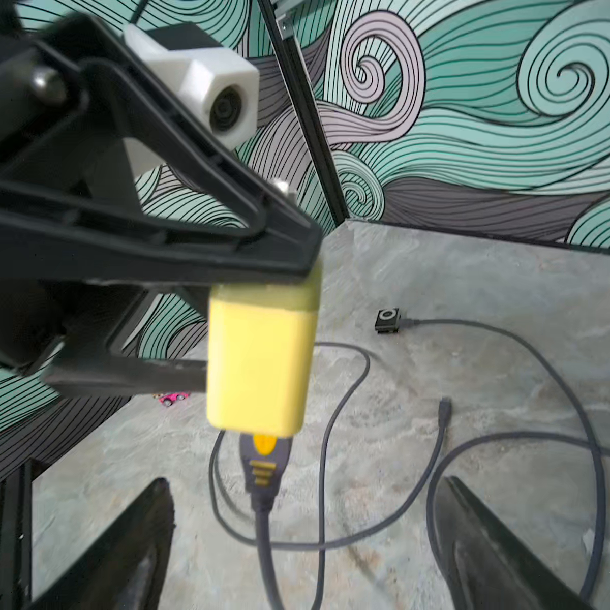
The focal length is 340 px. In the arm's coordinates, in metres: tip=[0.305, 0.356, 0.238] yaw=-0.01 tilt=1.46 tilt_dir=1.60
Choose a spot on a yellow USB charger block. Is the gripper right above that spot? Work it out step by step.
Yellow USB charger block: at (257, 364)
Going straight down, the gripper lands: below the picture
Gap right in the picture ≈ 0.002 m
Gap up in the picture ≈ 0.012 m
Picture right, in the arm's axes = (cos(yaw), sin(yaw)) = (cos(-0.01), sin(-0.01)) = (1.000, -0.010)
Picture up, in the arm's axes = (-sin(yaw), cos(yaw)) = (0.010, 1.000)
Move = gap right * picture right + gap up * picture up = 0.002 * (1.000, -0.010) + 0.012 * (0.010, 1.000) = (0.002, 0.012) m
Target = tip + move = (0.305, 0.356) + (0.002, 0.012) = (0.307, 0.368) m
Distance to move = sqrt(0.002^2 + 0.012^2) = 0.012 m
Lined up (within 0.02 m)? 0.012 < 0.02, so yes
